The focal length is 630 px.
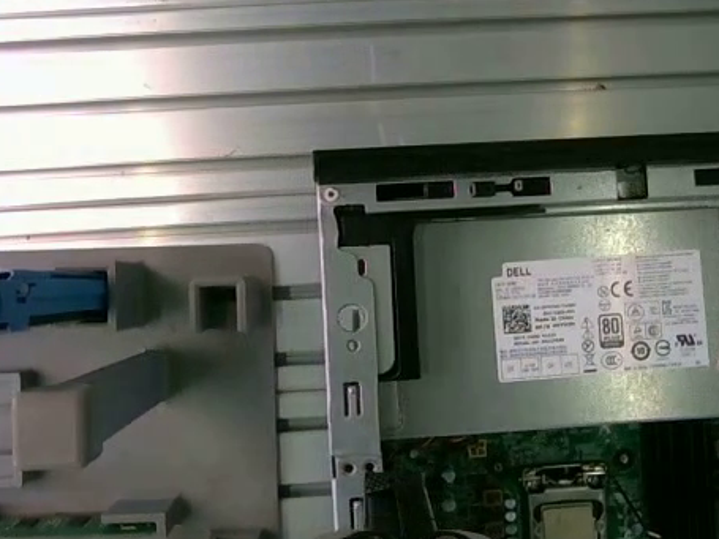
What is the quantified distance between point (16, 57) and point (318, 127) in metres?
0.190

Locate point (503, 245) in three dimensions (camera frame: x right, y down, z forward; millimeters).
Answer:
(51, -8, 223)

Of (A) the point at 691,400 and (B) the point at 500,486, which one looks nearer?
(A) the point at 691,400

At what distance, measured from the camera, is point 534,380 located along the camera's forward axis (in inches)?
8.80

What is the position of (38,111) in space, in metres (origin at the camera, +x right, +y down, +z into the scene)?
(-0.196, -0.096, 0.376)

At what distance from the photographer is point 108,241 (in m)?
0.377

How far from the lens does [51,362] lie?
36.8 cm

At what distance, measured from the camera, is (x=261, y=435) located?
0.373 m

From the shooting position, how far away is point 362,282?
0.208m

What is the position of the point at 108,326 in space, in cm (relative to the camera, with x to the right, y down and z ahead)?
(-13.5, 3.0, 33.4)

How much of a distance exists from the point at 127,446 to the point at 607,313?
0.283m

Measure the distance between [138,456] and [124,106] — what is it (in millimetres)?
210

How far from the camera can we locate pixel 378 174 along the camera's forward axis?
0.212 meters

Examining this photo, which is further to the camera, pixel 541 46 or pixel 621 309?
pixel 541 46

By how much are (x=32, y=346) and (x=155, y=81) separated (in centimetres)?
17.5

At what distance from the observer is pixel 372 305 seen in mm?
208

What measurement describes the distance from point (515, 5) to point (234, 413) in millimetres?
303

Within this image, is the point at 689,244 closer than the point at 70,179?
Yes

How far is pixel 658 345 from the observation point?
0.225m

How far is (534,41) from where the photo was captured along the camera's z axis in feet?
1.260

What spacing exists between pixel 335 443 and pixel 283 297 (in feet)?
0.597
